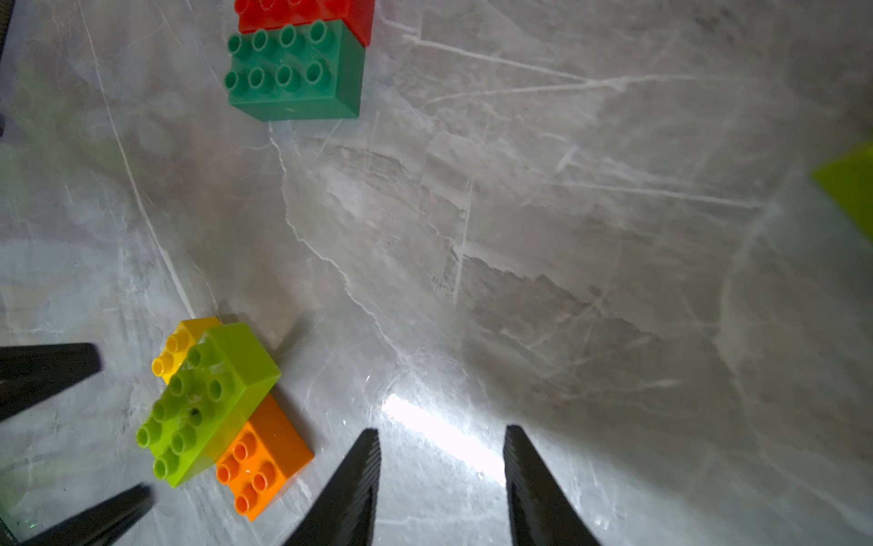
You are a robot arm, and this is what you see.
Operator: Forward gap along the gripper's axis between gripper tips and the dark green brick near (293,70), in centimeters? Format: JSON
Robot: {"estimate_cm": 9.6}
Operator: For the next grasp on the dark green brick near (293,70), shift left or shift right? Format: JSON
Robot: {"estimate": "left"}
